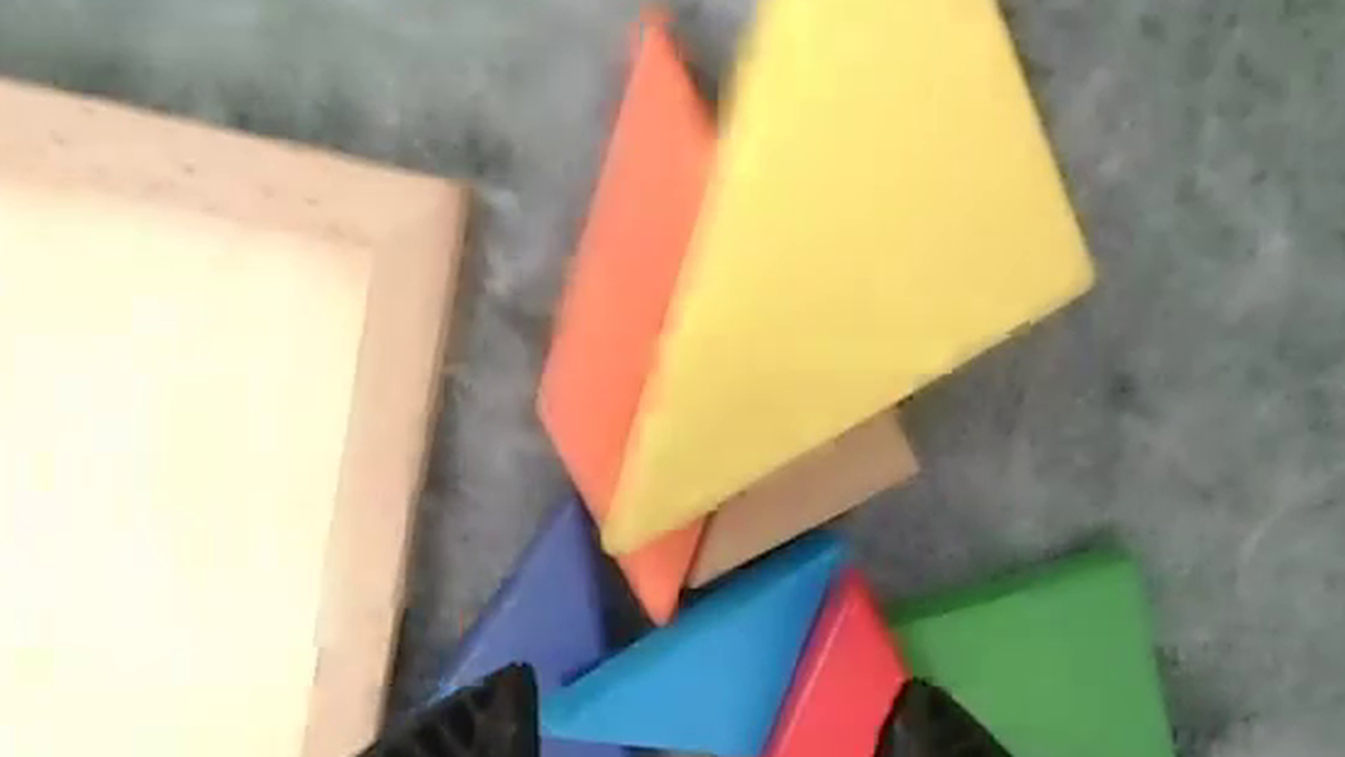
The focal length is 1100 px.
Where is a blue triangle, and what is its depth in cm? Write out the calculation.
Position in the image: (701, 687)
Opposite edges: (679, 615), (761, 749)
Size in pixels = sqrt((761 - 679)^2 + (749 - 615)^2) = 157 px
Real size ≈ 2.3 cm
Distance = focal length * real size / size in pixels = 1100 * 2.3 / 157 = 16.1 cm
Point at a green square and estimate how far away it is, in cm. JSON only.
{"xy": [1043, 650], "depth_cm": 15.3}
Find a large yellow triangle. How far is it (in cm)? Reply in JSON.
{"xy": [884, 225], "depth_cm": 12.7}
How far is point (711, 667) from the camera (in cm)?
14.9
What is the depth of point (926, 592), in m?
0.158
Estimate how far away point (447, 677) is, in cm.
15.6
